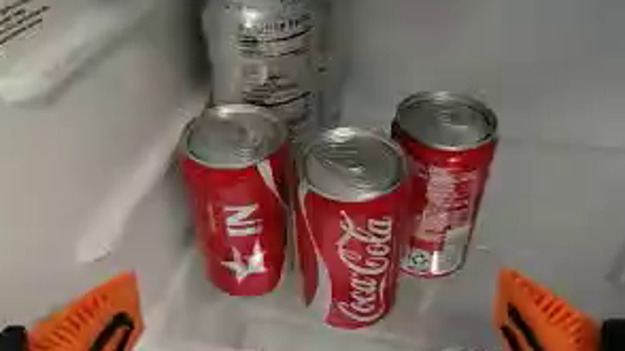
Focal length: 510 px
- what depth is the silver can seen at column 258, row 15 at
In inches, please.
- 10.7 inches.
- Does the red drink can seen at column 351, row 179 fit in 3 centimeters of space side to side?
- No.
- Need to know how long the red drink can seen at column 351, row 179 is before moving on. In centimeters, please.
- 11.0 centimeters.
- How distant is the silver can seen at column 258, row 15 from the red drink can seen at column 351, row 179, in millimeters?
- 108 millimeters.
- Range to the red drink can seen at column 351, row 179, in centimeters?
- 23.4 centimeters.
